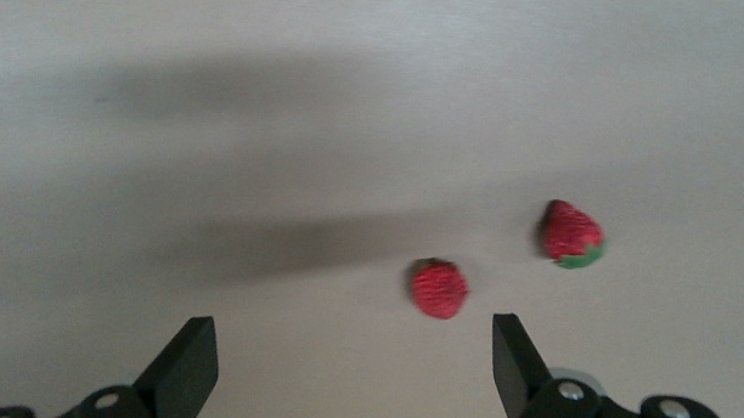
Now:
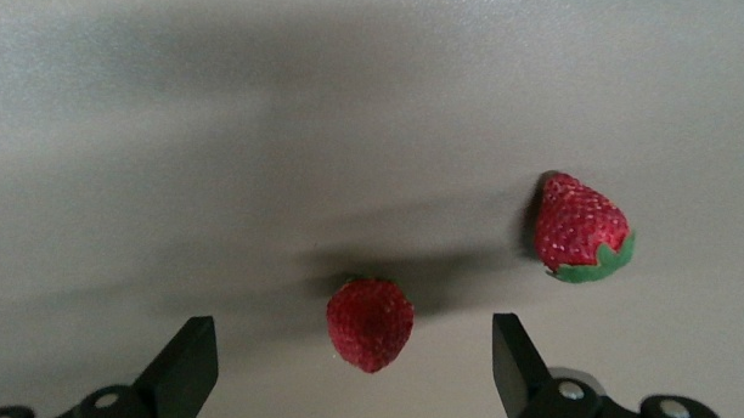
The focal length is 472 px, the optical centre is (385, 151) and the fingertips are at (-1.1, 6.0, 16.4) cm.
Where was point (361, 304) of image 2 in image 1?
[440, 276]
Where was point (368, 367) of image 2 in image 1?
[443, 315]
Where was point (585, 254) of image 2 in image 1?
[577, 249]
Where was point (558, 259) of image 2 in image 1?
[560, 251]
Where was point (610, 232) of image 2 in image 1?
[593, 236]
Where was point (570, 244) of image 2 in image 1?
[567, 243]
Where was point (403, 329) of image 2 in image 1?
[461, 294]
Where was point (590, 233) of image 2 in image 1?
[580, 236]
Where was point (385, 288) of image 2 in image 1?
[452, 268]
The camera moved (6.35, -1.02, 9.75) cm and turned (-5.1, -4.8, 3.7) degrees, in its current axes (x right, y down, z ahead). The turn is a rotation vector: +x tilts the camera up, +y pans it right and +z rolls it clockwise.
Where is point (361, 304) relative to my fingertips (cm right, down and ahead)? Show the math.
In image 1: (440, 276)
Lens distortion: small
Without the rotation = (440, 276) rotated by (5.1, 4.8, -3.7) degrees = (486, 228)
Disparity in x = 486 - 361 = 125 px
Pixels from centre = 486 - 385 = 101 px
Depth = (focal length · move right - pixels from centre · move ahead) / disparity = (472 · 6.35 - 101 · 9.75) / 125 = (2997.2 - 984.75) / 125 = 2012.45 / 125 = 16.1 cm
Right of the camera = (x - centre x) · depth / focal length = (361 - 385) · 16.1 / 472 = -0.8 cm
Down from the camera = (y - centre y) · depth / focal length = (304 - 151) · 16.1 / 472 = 5.2 cm
From the fingertips = (right, down, depth) - fingertips = (-0.8, 5.2, 16.1) - (-1.1, 6.0, 16.4) = (0.3, -0.8, -0.3) cm
Would closing now pinch that exact spot? yes
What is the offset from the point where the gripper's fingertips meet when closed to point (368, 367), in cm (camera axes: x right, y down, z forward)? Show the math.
In image 1: (443, 315)
Lens distortion: small
Without the rotation = (443, 315) rotated by (5.1, 4.8, -3.7) degrees = (491, 266)
Disparity in x = 491 - 368 = 123 px
Pixels from centre = 491 - 385 = 106 px
Depth = (focal length · move right - pixels from centre · move ahead) / disparity = (472 · 6.35 - 106 · 9.75) / 123 = (2997.2 - 1033.5) / 123 = 1963.7 / 123 = 16.0 cm
Right of the camera = (x - centre x) · depth / focal length = (368 - 385) · 16.0 / 472 = -0.6 cm
Down from the camera = (y - centre y) · depth / focal length = (367 - 151) · 16.0 / 472 = 7.3 cm
From the fingertips = (right, down, depth) - fingertips = (-0.6, 7.3, 16.0) - (-1.1, 6.0, 16.4) = (0.5, 1.3, -0.4) cm
Would closing now pinch that exact spot? maybe
